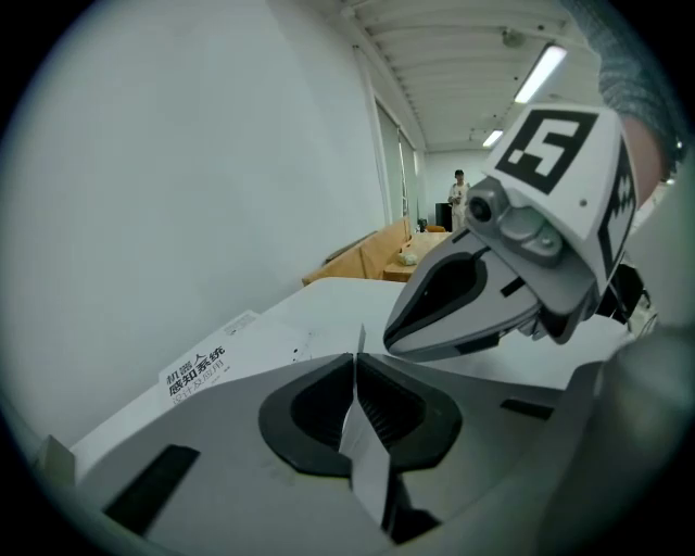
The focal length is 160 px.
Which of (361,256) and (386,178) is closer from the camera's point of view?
(361,256)

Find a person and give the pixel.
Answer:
(457, 197)

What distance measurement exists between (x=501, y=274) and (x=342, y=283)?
0.288 m

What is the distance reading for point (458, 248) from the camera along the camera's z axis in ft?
0.363

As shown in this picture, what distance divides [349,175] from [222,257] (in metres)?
0.741

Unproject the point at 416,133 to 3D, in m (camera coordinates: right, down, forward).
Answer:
(1.494, -3.297, 2.891)

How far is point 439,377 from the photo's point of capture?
0.066 m

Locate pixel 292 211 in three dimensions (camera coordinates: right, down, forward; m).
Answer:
(-0.197, -0.220, 0.513)

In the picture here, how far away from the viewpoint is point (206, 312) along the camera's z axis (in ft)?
0.998

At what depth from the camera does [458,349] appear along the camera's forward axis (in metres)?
0.085

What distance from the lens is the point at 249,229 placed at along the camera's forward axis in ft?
1.281

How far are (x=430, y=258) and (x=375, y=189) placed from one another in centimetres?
117.4

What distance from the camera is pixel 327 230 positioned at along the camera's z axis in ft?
2.219

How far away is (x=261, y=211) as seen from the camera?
1.361ft

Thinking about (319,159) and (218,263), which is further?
(319,159)

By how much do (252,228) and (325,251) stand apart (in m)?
0.319

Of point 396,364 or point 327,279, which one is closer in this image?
point 396,364

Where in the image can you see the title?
(197, 367)

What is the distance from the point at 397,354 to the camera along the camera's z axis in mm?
110
